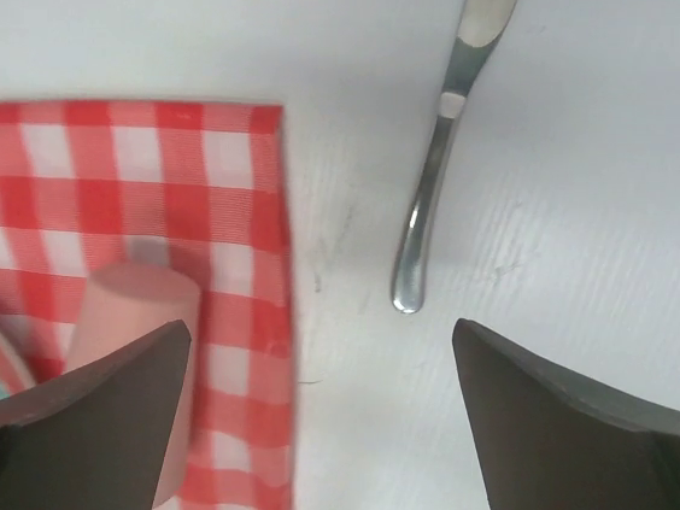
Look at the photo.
[request] In a straight line, how far is the pink cup at (132, 299) from the fingertips? I need it in cm.
[reply] approximately 13.4 cm
[request] The cloth at (51, 191): left or right of the hand?
[reply] left
[request] How long is a straight line from the fingertips to the silver knife at (488, 7)? I need it in cm.
[reply] approximately 18.3 cm
[request] Distance of the cloth at (51, 191) from the lens? I need it in cm.
[reply] approximately 29.2 cm
